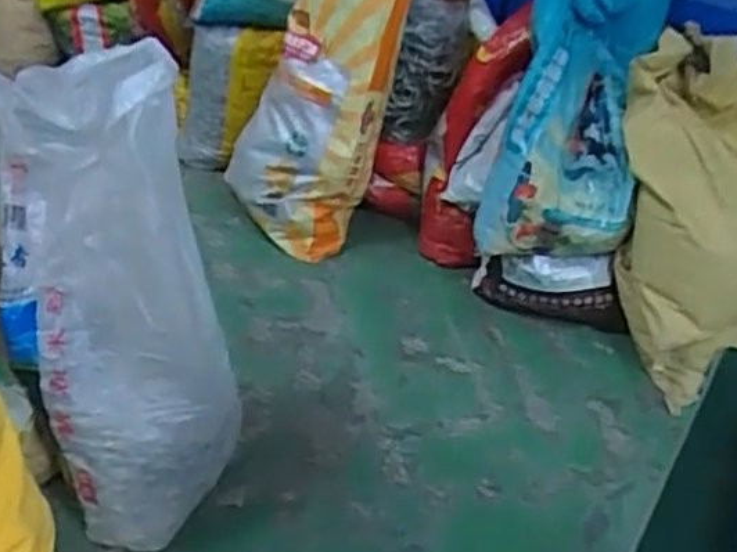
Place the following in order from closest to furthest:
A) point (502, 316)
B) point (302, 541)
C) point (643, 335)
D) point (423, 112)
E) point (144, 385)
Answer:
point (144, 385), point (302, 541), point (643, 335), point (502, 316), point (423, 112)

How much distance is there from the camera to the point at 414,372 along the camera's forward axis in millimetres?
1502

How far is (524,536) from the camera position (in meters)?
1.21

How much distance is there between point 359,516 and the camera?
122.8 cm

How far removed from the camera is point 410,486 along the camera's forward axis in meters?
1.27

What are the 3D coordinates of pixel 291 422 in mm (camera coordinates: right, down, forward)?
(-120, 230, 1341)

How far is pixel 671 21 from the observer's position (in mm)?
1441

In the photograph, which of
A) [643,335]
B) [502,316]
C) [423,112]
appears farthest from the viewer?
[423,112]

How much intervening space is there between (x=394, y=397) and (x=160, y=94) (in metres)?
0.65

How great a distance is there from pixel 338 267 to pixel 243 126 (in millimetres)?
588

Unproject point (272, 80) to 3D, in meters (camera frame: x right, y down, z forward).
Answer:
(-0.221, -0.449, 1.973)

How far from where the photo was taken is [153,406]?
1077mm

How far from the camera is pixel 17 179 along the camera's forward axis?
3.525 feet

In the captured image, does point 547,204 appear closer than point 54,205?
No

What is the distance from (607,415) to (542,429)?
0.12m

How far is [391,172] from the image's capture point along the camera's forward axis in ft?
6.21

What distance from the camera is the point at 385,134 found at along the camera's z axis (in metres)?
1.88

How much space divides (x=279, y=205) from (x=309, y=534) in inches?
30.20

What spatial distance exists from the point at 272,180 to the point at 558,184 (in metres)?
0.65

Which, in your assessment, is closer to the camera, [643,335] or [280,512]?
[280,512]

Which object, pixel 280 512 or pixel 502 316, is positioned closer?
pixel 280 512

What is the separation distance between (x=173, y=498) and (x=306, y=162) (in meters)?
0.84

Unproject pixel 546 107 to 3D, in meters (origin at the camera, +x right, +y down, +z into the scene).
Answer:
(0.304, -0.288, 1.449)
